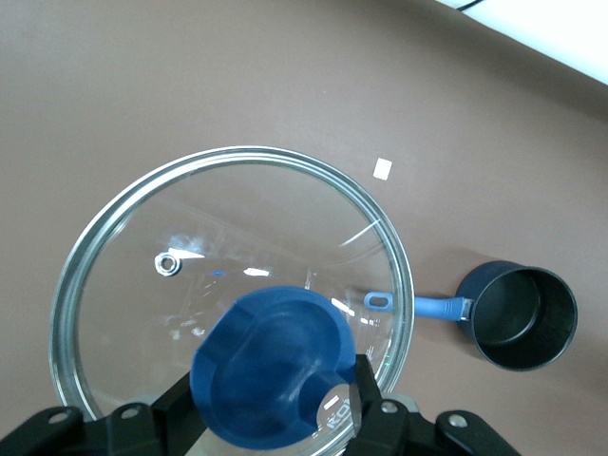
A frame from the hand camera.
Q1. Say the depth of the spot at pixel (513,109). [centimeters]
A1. 61.4 centimeters

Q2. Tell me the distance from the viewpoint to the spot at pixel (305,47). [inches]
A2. 23.4 inches

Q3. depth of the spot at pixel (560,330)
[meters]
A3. 0.591 meters

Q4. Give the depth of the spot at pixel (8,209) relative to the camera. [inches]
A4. 23.7 inches

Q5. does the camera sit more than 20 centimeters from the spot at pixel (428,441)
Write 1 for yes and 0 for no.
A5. 0

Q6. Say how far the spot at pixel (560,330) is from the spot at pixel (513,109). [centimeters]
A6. 37.1 centimeters

